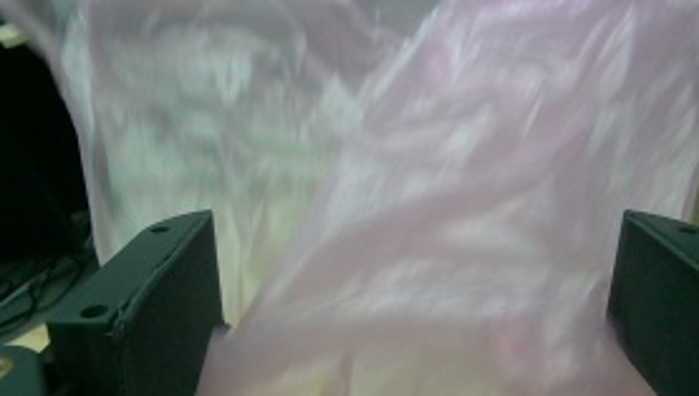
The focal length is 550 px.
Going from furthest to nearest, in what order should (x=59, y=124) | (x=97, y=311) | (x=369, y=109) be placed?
(x=59, y=124) → (x=369, y=109) → (x=97, y=311)

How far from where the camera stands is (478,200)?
3.81 inches

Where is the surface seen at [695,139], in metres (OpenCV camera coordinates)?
(0.064, -0.011, 0.100)

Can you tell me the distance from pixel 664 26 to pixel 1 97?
66.35 inches

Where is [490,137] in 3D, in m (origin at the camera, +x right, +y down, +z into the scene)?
(0.026, -0.011, 0.102)

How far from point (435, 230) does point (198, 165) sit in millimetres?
53

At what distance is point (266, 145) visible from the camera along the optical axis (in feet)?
0.39

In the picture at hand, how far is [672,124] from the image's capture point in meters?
0.10

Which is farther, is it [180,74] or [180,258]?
[180,74]

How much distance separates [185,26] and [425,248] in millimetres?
82

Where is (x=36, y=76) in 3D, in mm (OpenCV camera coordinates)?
(-959, -369, 1741)

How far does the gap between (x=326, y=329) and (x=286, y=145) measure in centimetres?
4.3

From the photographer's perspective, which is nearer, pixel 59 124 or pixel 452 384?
pixel 452 384

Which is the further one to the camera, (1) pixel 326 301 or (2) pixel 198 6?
(2) pixel 198 6

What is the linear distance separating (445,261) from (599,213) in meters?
0.03

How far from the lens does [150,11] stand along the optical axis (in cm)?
13.8

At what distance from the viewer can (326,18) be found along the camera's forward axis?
0.430 feet

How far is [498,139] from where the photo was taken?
0.10 m

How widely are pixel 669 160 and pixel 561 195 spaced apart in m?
0.02

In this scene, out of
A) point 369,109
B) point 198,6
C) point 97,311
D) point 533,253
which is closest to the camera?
point 97,311

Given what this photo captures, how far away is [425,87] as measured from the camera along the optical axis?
113 mm

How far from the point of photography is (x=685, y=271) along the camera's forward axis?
0.256 feet

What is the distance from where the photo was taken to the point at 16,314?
5.401ft
